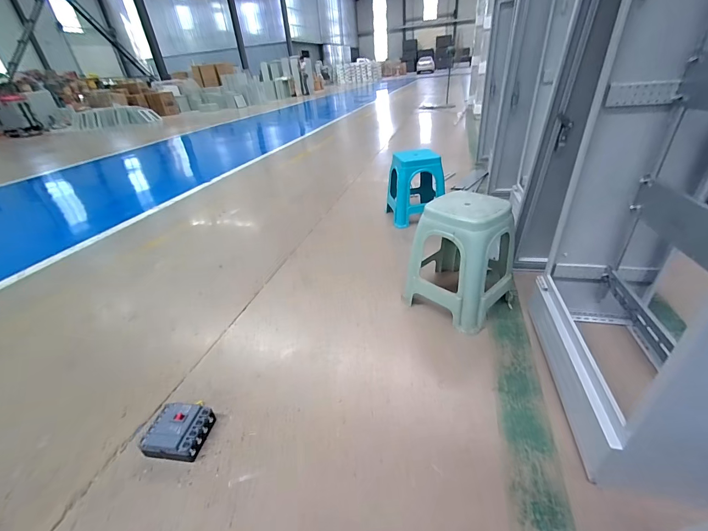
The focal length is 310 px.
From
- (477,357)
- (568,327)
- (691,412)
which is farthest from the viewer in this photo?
(477,357)

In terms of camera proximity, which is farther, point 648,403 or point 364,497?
point 364,497

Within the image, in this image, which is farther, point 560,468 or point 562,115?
point 562,115

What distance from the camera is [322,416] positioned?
1.022 m

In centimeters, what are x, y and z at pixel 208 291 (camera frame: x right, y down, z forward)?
(-74.0, 13.3, 159.9)

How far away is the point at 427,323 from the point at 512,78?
160.0cm

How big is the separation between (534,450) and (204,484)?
3.024 ft

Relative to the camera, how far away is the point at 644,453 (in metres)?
0.702

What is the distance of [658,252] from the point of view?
3.520ft

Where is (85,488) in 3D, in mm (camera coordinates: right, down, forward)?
(-733, 610, 858)

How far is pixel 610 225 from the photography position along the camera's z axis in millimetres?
1110

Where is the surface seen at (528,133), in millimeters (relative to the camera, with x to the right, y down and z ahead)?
(1038, -782, 1874)

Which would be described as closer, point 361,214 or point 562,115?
point 562,115

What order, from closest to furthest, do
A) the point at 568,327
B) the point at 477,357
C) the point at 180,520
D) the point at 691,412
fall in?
1. the point at 691,412
2. the point at 180,520
3. the point at 568,327
4. the point at 477,357

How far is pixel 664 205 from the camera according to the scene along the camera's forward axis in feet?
2.917

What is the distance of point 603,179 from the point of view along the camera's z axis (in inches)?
40.99

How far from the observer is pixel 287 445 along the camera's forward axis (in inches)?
37.06

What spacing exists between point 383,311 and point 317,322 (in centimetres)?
29.6

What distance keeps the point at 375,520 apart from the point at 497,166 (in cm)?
215.9

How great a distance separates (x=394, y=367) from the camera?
115.1 centimetres

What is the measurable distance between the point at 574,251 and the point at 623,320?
33.2 cm

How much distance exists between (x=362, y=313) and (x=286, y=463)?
660 mm

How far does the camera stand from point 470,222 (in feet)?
3.630
